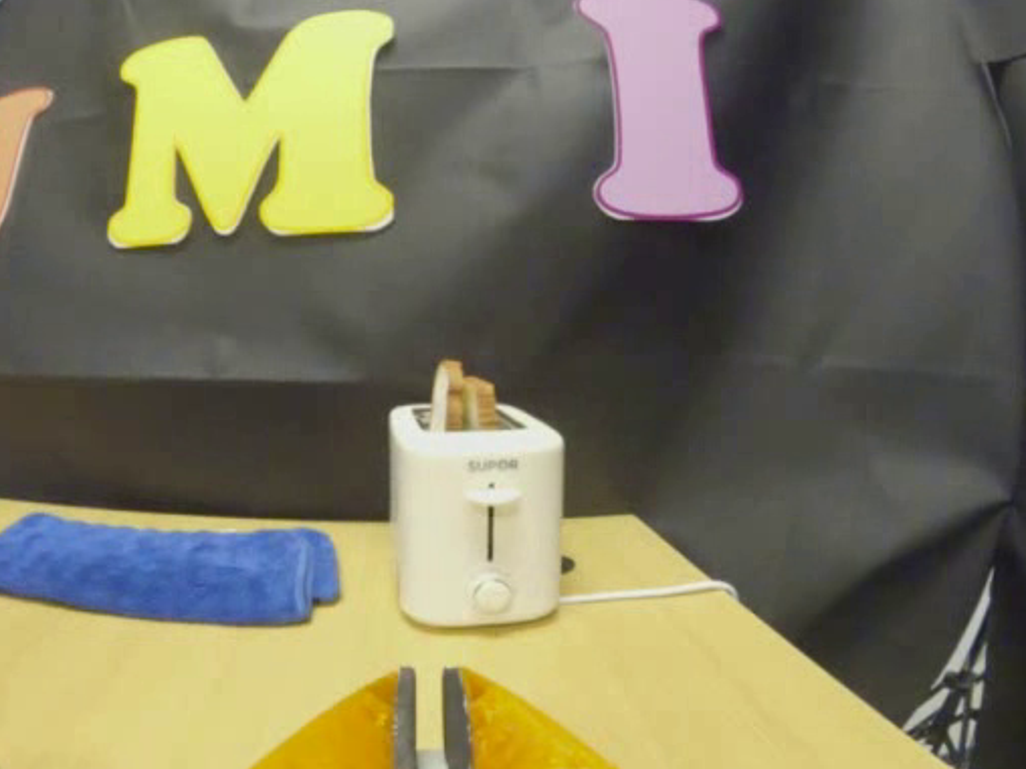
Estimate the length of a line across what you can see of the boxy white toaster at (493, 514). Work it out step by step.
True size ≈ 12.8 cm
Opposite edges: (392, 514), (560, 514)
Apparent size = 560 − 392 = 168 px
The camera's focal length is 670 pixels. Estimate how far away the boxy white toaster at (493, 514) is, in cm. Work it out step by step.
Distance from the camera = focal length × true size / apparent size = 670 × 12.8 / 168 = 51.0 cm
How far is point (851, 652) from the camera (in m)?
0.660
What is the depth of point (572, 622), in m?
0.496
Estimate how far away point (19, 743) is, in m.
0.293
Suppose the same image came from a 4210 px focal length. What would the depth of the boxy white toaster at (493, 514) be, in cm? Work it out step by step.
Distance from the camera = focal length × true size / apparent size = 4210 × 12.8 / 168 = 320.8 cm
